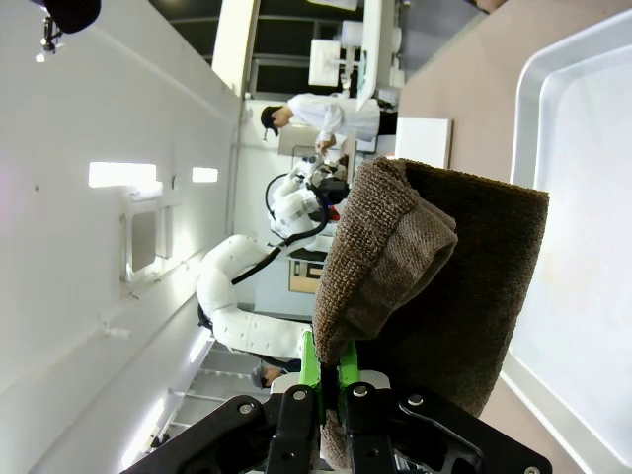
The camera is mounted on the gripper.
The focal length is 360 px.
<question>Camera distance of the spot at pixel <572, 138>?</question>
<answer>0.28 metres</answer>
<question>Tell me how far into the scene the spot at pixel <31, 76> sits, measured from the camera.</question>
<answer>1.38 metres</answer>
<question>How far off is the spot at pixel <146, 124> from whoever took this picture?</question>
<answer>2.93 metres</answer>
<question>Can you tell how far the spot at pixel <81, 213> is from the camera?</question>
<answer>2.10 metres</answer>
